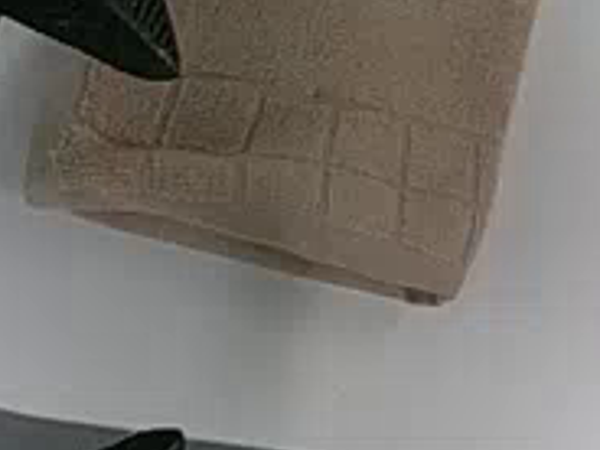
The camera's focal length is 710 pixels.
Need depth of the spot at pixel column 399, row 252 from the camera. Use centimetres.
roughly 25.9 centimetres

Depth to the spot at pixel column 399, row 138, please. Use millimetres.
roughly 278 millimetres

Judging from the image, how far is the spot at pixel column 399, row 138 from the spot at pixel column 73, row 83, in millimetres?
roughly 115 millimetres

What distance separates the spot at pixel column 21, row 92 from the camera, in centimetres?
roughly 26.5 centimetres

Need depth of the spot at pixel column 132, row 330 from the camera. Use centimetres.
roughly 27.2 centimetres

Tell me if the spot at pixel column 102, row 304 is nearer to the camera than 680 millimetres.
yes

